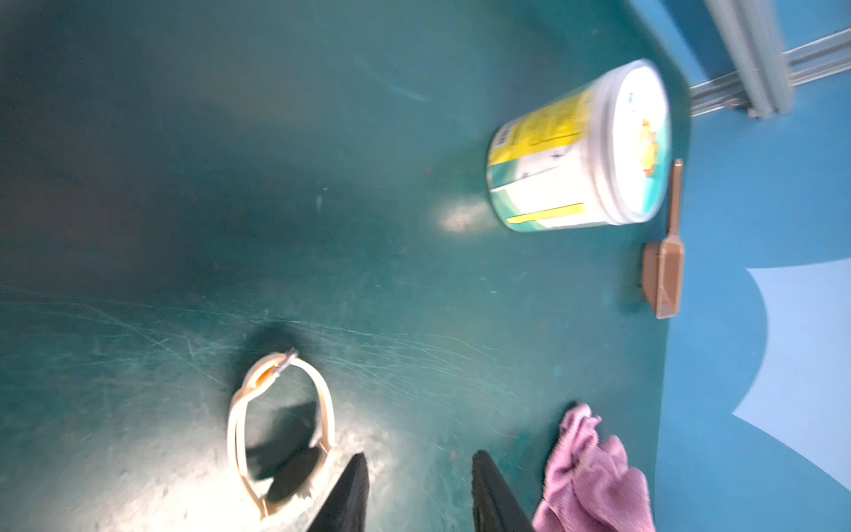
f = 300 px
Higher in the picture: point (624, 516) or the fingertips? the fingertips
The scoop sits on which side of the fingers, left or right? right
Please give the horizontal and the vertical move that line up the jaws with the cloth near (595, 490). right by 16.8 cm and down by 20.1 cm
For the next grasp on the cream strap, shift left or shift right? left
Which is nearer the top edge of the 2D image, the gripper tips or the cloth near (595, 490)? the gripper tips
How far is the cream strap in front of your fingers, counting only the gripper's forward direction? about 4.6 cm
